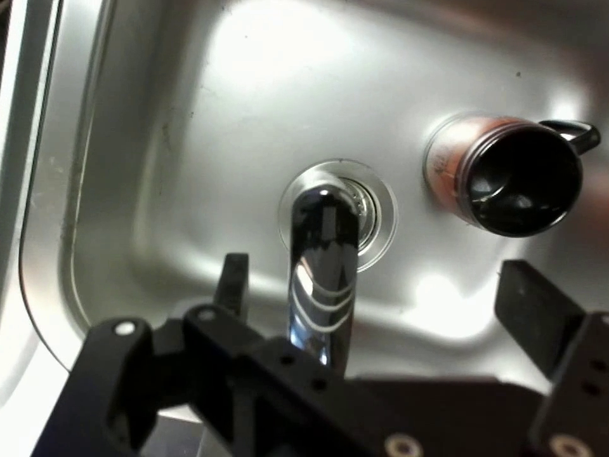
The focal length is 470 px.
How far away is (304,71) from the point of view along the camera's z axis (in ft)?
1.398

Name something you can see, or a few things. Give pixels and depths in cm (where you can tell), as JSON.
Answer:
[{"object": "faucet", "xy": [324, 273]}, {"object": "sink", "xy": [406, 82], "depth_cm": 43.9}]

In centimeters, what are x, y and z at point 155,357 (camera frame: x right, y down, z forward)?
(-3.5, 3.0, 10.7)

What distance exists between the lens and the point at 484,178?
463 millimetres

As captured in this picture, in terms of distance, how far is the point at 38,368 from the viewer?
1.053 ft

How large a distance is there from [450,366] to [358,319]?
11.7 centimetres

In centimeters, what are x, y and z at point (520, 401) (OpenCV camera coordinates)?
(4.2, 3.4, 9.4)

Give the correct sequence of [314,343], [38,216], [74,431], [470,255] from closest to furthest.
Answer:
[74,431] → [38,216] → [314,343] → [470,255]

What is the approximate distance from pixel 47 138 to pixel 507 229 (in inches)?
13.66

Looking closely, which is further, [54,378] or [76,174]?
[54,378]

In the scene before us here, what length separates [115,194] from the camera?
381 millimetres

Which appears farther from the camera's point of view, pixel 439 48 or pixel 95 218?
pixel 439 48

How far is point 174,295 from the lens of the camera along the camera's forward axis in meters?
0.442

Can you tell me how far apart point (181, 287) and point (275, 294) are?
96 millimetres

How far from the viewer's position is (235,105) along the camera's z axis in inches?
16.75

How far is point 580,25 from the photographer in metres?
0.438

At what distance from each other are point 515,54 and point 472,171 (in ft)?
0.508

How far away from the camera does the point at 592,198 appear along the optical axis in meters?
0.485
